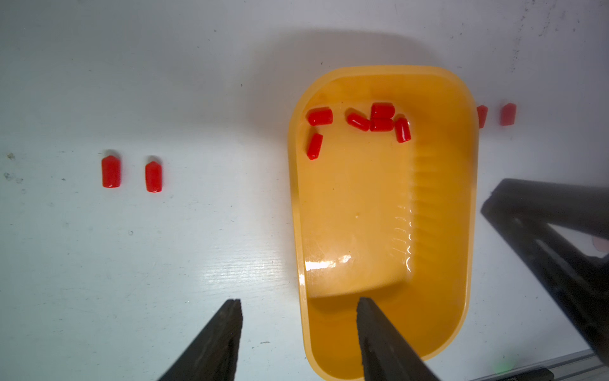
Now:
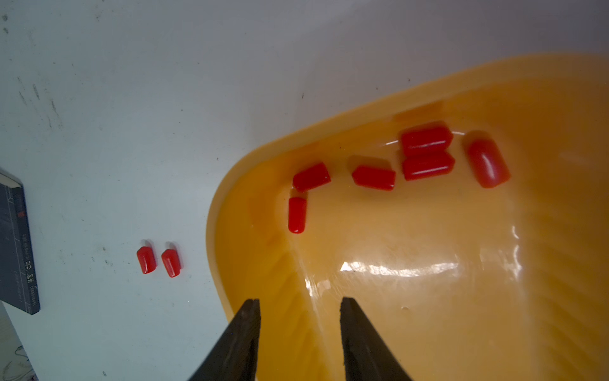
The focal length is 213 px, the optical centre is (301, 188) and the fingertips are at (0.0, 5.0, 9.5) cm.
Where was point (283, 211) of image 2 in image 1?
[301, 140]
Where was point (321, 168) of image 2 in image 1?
[329, 112]
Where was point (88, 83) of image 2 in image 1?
out of view
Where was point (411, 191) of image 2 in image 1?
[371, 139]
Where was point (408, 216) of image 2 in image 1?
[367, 155]
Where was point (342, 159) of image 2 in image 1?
[342, 109]
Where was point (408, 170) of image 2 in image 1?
[373, 126]
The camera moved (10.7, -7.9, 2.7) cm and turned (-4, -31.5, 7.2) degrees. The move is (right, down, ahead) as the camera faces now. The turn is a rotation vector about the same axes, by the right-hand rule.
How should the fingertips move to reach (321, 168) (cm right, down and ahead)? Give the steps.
Same point in image 1: (329, 112)
Lens distortion: small
With the camera's turn undone = (329, 112) rotated by (4, 31.5, -7.2) degrees = (461, 59)
Parallax in x = 461 - 321 = 140 px
Pixels from centre = 461 - 301 = 160 px
Depth = (focal length * move right - pixels from centre * move ahead) / parallax = (213 * 10.7 - 160 * 2.7) / 140 = (2279.1 - 432) / 140 = 1847.1 / 140 = 13.2 cm
Right of the camera = (x - centre x) * depth / focal length = (321 - 301) * 13.2 / 213 = 1.2 cm
Down from the camera = (y - centre y) * depth / focal length = (168 - 188) * 13.2 / 213 = -1.2 cm
Offset = (right, down, depth) - fingertips = (1.2, -1.2, 13.2) - (0.0, 5.0, 9.5) = (1.2, -6.2, 3.7) cm
Between the fingers? no
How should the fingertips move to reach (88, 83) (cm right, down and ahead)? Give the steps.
Same point in image 1: out of view, so can't triangulate
Depth by eye ~ 18.7 cm
Right of the camera ~ -18.7 cm
Down from the camera ~ -8.6 cm
Offset = (right, down, depth) - fingertips = (-18.7, -8.6, 18.7) - (0.0, 5.0, 9.5) = (-18.7, -13.6, 9.2) cm
Between the fingers? no
